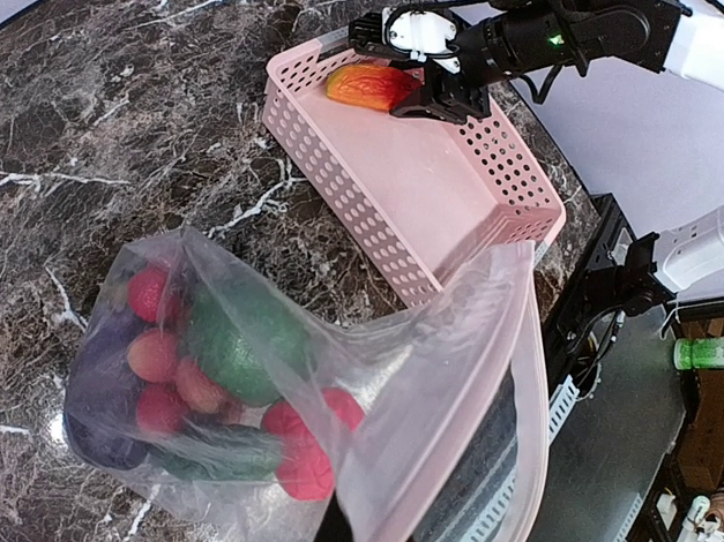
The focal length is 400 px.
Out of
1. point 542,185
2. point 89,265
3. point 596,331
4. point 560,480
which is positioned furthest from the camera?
point 596,331

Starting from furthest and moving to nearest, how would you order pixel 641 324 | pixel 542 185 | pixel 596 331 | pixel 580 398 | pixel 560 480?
pixel 641 324 → pixel 596 331 → pixel 580 398 → pixel 560 480 → pixel 542 185

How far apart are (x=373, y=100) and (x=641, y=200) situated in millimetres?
521

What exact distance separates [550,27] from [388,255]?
23.5cm

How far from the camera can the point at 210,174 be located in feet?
1.11

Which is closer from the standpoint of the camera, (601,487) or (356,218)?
(356,218)

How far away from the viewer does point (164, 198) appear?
1.044ft

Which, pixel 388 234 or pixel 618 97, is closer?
pixel 388 234

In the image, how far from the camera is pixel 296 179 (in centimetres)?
37.2

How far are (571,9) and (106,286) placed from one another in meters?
0.41

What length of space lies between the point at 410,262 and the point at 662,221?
565 millimetres

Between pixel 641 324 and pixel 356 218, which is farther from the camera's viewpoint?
pixel 641 324

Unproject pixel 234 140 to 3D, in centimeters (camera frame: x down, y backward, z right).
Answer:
(-12.6, -35.3, -12.1)

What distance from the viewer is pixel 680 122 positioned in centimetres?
43.8

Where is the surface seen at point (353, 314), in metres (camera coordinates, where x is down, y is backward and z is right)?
(0.041, -0.374, -0.008)

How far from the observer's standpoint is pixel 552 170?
21.39 inches

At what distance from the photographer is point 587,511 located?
1.544ft

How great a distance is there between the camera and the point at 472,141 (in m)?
0.44

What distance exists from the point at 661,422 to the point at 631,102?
1.961 feet

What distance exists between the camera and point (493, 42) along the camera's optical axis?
27.5 centimetres

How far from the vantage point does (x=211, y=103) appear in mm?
349

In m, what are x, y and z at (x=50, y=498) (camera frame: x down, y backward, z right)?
(0.199, -0.229, -0.270)

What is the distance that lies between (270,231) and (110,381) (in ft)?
0.63
